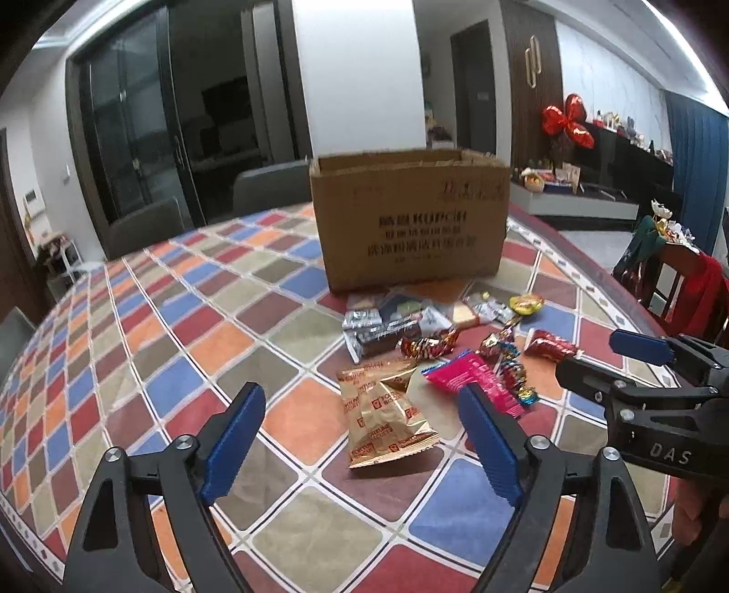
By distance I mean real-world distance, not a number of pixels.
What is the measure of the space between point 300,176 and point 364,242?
0.548m

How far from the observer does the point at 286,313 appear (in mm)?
333

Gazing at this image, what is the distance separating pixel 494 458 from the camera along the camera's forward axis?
74 mm

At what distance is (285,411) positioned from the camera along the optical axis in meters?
0.226

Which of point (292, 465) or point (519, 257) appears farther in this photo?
point (519, 257)

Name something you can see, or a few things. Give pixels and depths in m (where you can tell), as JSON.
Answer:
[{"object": "open cardboard box", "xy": [409, 219], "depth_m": 0.293}, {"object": "red packet", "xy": [552, 349], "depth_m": 0.224}, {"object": "pink packet", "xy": [475, 377]}, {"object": "counter", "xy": [191, 338], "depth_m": 0.315}, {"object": "gold snack packet", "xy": [387, 413], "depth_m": 0.184}]

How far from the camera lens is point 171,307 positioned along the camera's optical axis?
38.0 centimetres

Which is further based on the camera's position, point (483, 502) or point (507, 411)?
point (507, 411)

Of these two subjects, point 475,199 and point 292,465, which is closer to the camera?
point 292,465

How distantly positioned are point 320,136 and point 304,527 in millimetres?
1463

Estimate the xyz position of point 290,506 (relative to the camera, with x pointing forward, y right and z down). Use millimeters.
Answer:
(160, -50, 140)

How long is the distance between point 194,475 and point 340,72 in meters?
1.510

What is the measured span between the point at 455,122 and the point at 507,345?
362.9 cm

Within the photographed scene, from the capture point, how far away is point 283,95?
1088mm

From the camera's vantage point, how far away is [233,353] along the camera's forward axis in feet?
0.944

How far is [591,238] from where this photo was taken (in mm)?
1943

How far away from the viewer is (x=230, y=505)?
0.517ft

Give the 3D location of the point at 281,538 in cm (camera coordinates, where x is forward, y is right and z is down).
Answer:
(14.0, -5.5, 15.7)
